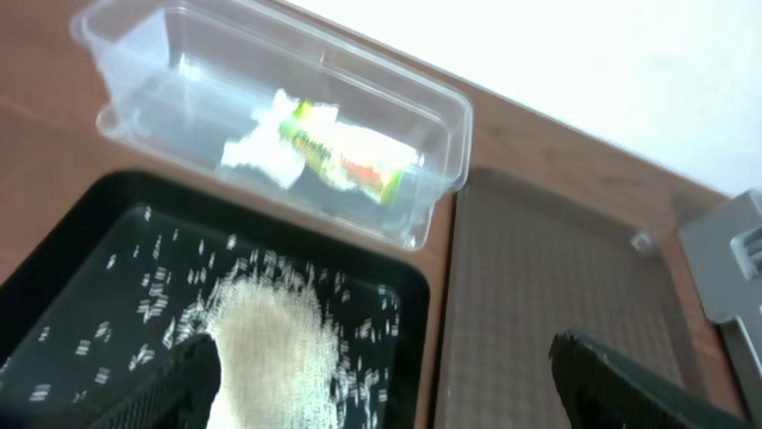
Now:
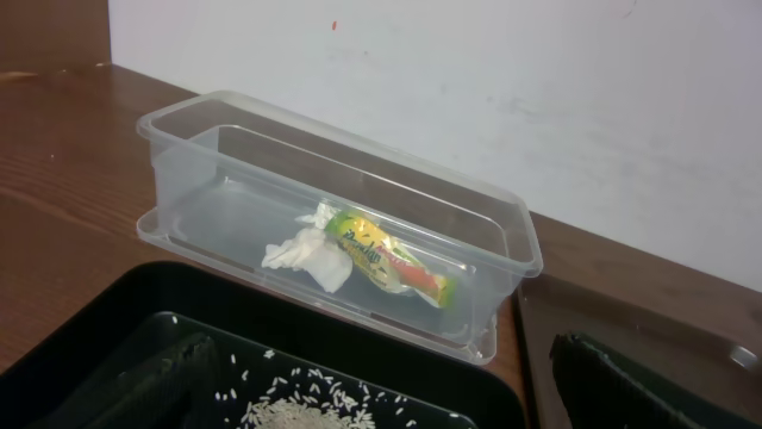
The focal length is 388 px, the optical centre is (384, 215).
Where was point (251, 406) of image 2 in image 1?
[218, 283]
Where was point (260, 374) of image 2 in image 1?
[223, 261]
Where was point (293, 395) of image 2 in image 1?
[252, 276]
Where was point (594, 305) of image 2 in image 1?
[528, 196]
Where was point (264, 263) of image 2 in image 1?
[224, 161]
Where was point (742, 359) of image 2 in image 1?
[638, 244]
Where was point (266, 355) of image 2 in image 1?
[228, 246]
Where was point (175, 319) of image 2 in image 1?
[147, 215]
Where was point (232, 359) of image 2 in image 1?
[201, 247]
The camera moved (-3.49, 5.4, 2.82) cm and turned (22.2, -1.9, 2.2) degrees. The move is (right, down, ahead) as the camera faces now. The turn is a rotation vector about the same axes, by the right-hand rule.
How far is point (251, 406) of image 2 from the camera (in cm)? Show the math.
Match in image 1: (218, 283)
Lens distortion: small
With the camera's turn undone = (218, 283) rotated by (-22.2, 1.9, -2.2) degrees = (214, 464)
Disparity in y = 464 - 406 = 58 px
Pixels from centre = 464 - 215 = 249 px
Depth = (focal length * move down - pixels from centre * move ahead) / disparity = (388 * 5.4 - 249 * 2.82) / 58 = (2095.2 - 702.18) / 58 = 1393.02 / 58 = 24.0 cm
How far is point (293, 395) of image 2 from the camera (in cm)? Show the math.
Match in image 1: (252, 276)
Lens distortion: small
With the camera's turn undone = (252, 276) rotated by (-22.2, 1.9, -2.2) degrees = (253, 453)
Disparity in y = 453 - 395 = 58 px
Pixels from centre = 453 - 215 = 238 px
Depth = (focal length * move down - pixels from centre * move ahead) / disparity = (388 * 5.4 - 238 * 2.82) / 58 = (2095.2 - 671.16) / 58 = 1424.04 / 58 = 24.6 cm
